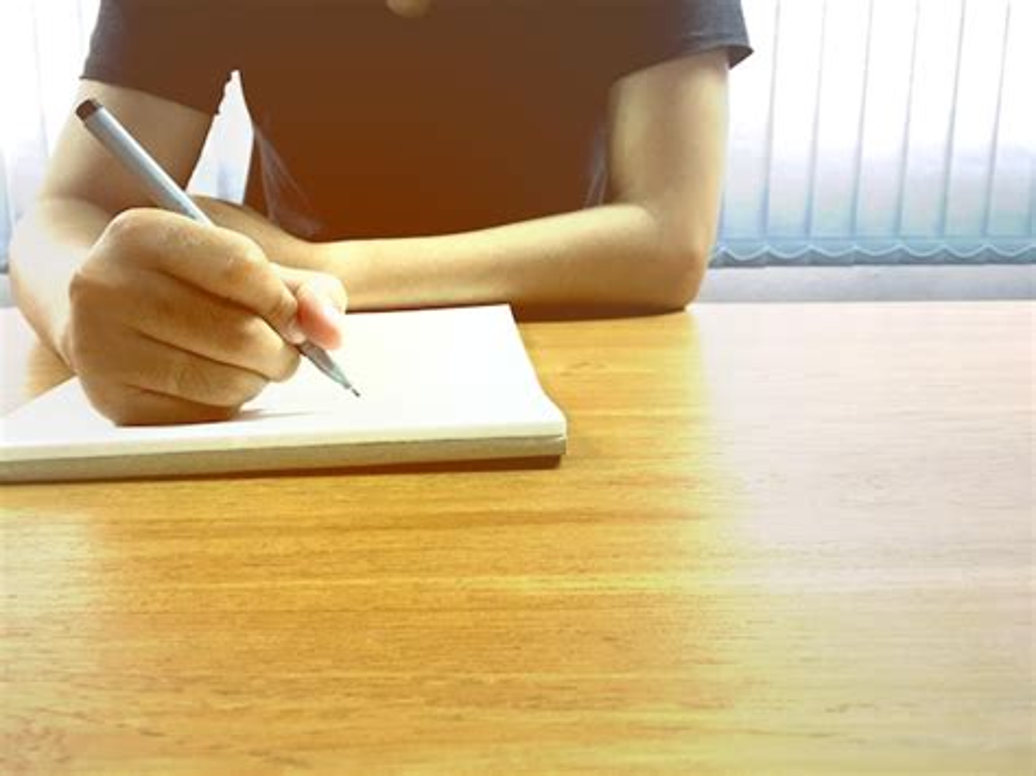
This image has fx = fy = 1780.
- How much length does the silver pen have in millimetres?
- It's about 135mm long.
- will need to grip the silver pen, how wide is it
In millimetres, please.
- The silver pen: about 8mm.
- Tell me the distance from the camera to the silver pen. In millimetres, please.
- Its depth is about 606mm.
